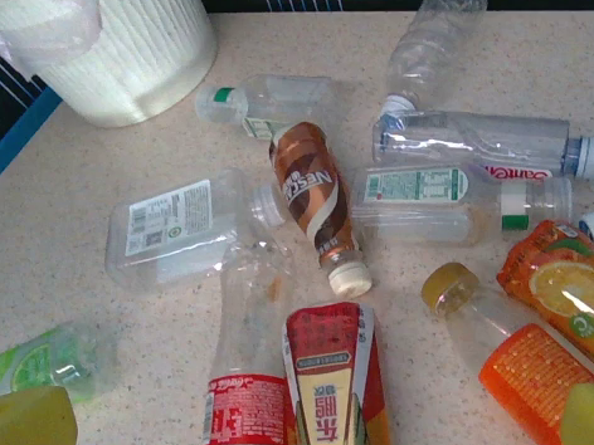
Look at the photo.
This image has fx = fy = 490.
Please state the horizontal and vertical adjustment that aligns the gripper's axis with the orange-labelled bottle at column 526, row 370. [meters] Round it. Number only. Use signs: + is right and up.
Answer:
(+0.12, -0.13)
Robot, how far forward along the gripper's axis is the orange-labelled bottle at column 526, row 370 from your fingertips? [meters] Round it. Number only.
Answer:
0.15
